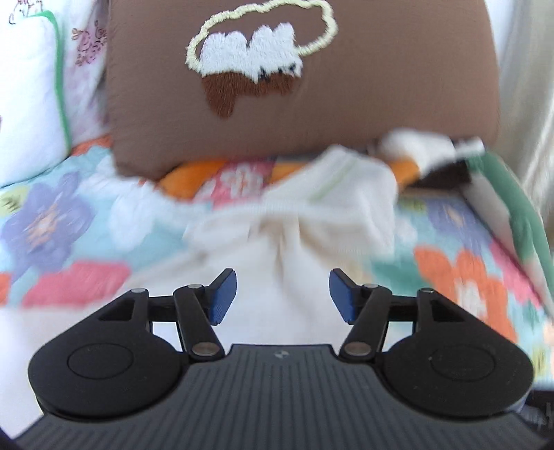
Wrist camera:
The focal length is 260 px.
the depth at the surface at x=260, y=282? about 8.7 inches
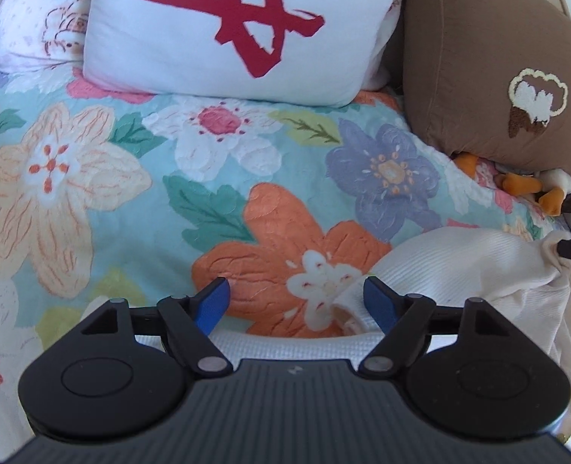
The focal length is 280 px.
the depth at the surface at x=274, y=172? about 9.1 inches
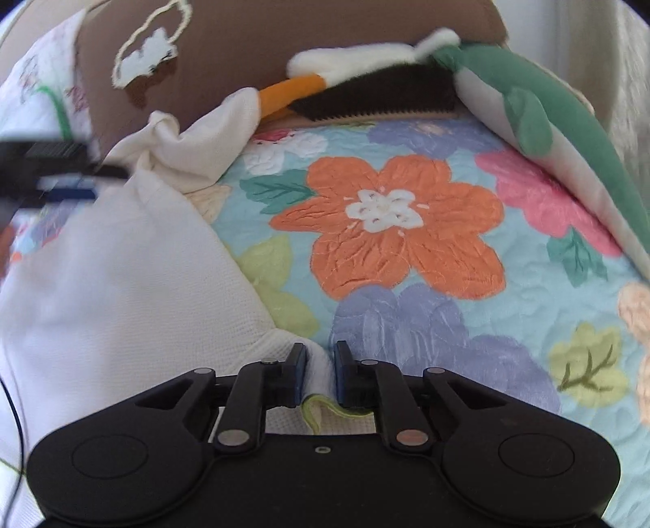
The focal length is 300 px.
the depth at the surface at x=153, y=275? about 7.4 inches
